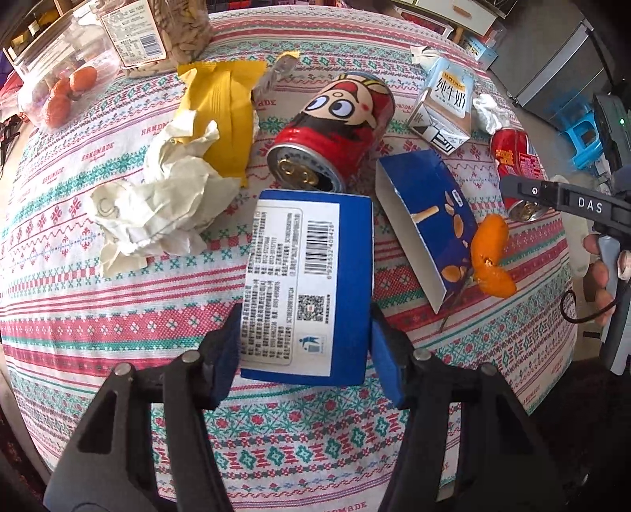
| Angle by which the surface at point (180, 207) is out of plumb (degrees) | 72 |
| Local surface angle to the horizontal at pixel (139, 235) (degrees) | 60 |
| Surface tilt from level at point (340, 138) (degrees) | 10 |
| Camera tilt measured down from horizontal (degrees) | 75 |
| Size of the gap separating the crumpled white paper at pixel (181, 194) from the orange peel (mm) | 131 |
